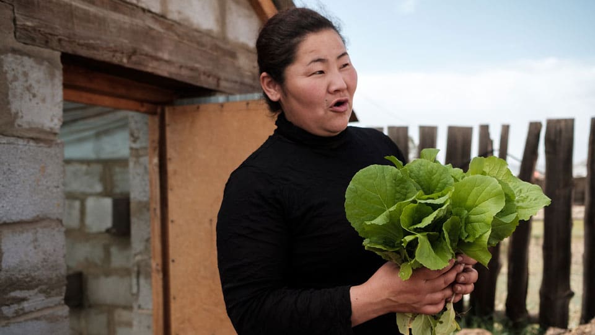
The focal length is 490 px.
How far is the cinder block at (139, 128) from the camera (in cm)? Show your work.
Edges: (137, 112), (138, 148)
Real span ~ 24.1 cm
Span in the image = sqrt((138 - 137)**2 + (148 - 112)**2) = 36 px
Depth = focal length * real span / span in the image = 490 * 24.1 / 36 = 328.0 cm
